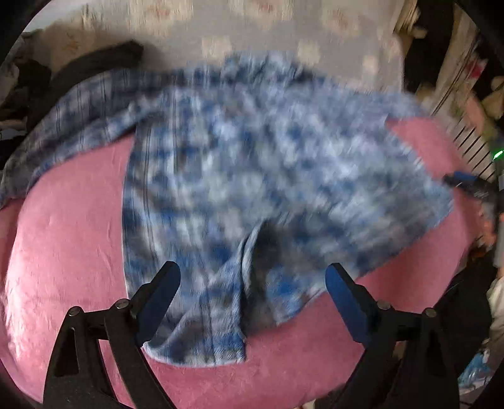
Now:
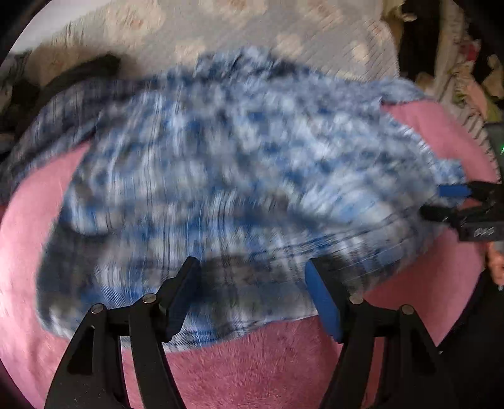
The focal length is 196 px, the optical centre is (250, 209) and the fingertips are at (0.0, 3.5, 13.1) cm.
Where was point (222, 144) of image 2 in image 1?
[269, 158]
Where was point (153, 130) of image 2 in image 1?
[202, 134]
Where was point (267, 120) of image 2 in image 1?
[303, 139]
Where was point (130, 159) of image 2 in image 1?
[188, 164]
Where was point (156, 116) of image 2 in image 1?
[198, 118]
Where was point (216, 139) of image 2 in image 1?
[264, 152]
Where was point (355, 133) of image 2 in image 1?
[367, 156]
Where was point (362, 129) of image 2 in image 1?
[372, 151]
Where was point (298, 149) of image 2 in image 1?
[326, 168]
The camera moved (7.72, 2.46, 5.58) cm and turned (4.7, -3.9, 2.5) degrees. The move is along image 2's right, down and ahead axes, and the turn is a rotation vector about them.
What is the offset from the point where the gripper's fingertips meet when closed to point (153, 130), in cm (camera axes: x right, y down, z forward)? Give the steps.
Same point in image 1: (202, 134)
Lens distortion: too large to triangulate
Depth ≈ 23.3 cm
Right of the camera ≈ -13.6 cm
Down from the camera ≈ -11.2 cm
From the fingertips = (right, down, depth) - fingertips = (-13.6, -11.2, 23.3) - (0.0, 3.5, 13.1) = (-13.6, -14.7, 10.2) cm
Would closing now pinch that exact spot? no
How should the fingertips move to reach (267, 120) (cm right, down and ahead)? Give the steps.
Same point in image 1: (303, 139)
Lens distortion: small
With the camera's turn undone = (303, 139) rotated by (-4.7, 3.9, -2.5) degrees = (313, 153)
Parallax in x = 313 - 267 = 46 px
Pixels from centre = 313 - 250 = 63 px
Depth = (focal length × move right - pixels from centre × move ahead) / parallax = (196 × 7.72 - 63 × 5.58) / 46 = (1513.12 - 351.54) / 46 = 1161.58 / 46 = 25.3 cm
Right of the camera ≈ 2.4 cm
Down from the camera ≈ -12.6 cm
From the fingertips = (right, down, depth) - fingertips = (2.4, -12.6, 25.3) - (0.0, 3.5, 13.1) = (2.4, -16.1, 12.2) cm
Would closing now pinch that exact spot? no
